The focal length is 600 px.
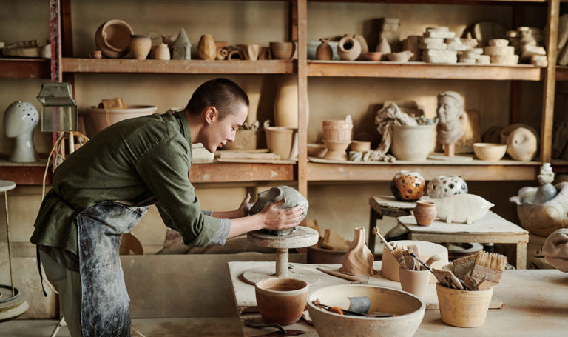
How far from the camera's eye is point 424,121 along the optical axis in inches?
182

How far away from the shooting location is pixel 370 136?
510 centimetres

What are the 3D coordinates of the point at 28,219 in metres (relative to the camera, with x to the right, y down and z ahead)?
(-2.13, 0.43, 4.97)

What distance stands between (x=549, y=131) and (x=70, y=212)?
12.2 ft

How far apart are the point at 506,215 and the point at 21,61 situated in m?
4.25

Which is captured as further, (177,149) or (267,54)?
(267,54)

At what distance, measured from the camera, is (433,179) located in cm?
413

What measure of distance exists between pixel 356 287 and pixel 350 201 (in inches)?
135

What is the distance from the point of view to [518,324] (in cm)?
199

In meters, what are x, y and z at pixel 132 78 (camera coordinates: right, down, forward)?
(-1.26, -0.75, 4.93)

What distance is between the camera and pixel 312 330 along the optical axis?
1932 mm

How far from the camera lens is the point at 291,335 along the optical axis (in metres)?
1.88

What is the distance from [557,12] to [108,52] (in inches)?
133

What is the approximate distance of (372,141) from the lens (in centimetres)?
513

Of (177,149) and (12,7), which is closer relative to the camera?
(177,149)

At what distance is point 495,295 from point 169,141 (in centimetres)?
135

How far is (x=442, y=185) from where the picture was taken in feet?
13.2

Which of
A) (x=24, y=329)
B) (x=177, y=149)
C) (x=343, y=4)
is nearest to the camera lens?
(x=177, y=149)

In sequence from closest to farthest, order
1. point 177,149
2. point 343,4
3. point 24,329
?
1. point 177,149
2. point 24,329
3. point 343,4

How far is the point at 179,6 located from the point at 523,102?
3.11 metres

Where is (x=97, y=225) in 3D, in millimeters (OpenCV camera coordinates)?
(-708, 217, 2268)

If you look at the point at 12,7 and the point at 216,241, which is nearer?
the point at 216,241

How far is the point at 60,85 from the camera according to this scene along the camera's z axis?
392cm
